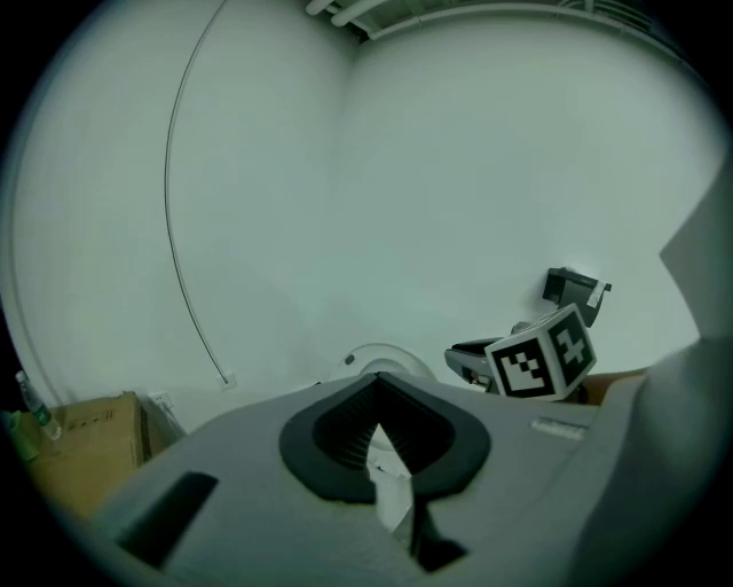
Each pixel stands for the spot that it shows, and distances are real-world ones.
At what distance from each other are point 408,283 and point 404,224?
0.243 metres

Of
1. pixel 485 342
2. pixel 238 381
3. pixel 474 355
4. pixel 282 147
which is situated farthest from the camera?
pixel 238 381

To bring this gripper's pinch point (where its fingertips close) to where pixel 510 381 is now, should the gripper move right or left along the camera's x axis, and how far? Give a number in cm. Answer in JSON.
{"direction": "right", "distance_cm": 12.0}

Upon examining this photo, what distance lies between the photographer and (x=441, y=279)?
2.021 feet

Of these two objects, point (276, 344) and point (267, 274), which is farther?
point (276, 344)

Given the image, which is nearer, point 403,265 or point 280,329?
point 403,265

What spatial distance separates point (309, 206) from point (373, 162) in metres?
0.384

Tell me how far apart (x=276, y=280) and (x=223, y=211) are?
1.249 feet

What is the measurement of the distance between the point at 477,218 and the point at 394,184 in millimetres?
363

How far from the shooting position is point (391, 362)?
1.447 feet

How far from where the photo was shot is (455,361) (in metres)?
0.233

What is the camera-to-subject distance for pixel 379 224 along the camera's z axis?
728mm

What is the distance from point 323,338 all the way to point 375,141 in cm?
115.4

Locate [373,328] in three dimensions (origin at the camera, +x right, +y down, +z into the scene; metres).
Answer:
(0.021, 0.181, 0.839)

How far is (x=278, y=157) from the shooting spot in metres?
0.598

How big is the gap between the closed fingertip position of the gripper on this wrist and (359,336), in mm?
818

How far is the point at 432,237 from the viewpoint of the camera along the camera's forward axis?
0.610 m

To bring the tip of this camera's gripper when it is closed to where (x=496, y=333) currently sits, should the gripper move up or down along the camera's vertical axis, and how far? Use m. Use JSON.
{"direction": "down", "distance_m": 0.093}

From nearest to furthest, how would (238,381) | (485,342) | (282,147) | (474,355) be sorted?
1. (474,355)
2. (485,342)
3. (282,147)
4. (238,381)

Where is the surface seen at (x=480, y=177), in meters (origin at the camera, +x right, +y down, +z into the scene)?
(0.380, -0.394, 0.469)

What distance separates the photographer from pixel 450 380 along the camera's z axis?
2.112 feet

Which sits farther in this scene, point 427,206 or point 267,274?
point 267,274

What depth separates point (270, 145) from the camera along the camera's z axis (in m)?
0.549

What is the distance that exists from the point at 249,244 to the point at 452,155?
34.53 inches

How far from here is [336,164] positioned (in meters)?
0.815

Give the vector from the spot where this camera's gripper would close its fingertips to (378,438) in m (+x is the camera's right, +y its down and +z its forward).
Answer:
(0.019, 0.402, 0.331)

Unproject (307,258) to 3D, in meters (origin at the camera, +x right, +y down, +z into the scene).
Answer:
(-0.332, -0.178, 0.886)
